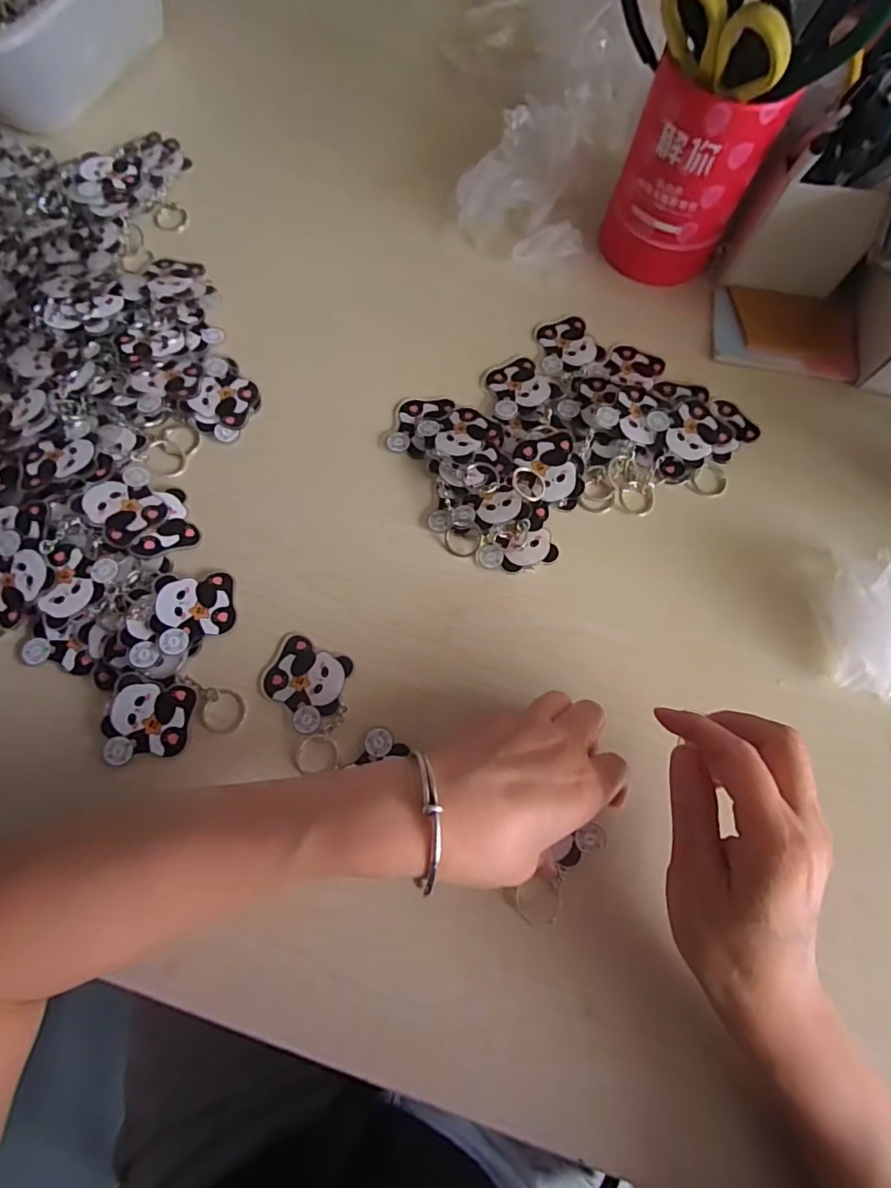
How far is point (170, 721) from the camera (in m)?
0.298
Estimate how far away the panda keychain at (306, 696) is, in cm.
31.1
